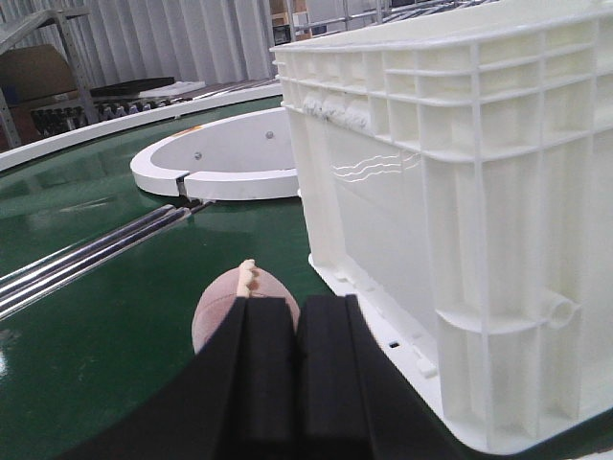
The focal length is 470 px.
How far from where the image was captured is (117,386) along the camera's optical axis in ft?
1.244

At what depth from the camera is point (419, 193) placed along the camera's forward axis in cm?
25.9

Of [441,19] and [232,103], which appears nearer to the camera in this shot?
[441,19]

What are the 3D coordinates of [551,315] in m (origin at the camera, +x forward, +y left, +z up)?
(0.238, -0.127, -0.052)

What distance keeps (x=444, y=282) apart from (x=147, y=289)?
369 mm

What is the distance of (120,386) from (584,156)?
0.354 m

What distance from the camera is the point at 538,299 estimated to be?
0.744ft

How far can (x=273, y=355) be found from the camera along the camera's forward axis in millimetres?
93

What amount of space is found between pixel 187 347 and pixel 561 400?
28.4cm

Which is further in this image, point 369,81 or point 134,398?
point 134,398

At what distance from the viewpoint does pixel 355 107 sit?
11.38 inches

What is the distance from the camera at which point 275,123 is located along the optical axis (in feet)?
4.048

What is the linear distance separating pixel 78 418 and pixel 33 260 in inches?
14.80

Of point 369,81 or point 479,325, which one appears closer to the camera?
point 479,325

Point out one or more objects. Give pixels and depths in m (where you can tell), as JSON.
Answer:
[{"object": "white ring", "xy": [226, 163]}, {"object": "pink plush", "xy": [226, 302]}, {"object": "box wall", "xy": [459, 240], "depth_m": 0.232}]

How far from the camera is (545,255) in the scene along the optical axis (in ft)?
0.737

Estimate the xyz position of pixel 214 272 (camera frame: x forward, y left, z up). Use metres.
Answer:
(0.532, 0.092, -0.069)

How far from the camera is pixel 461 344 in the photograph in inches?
9.97
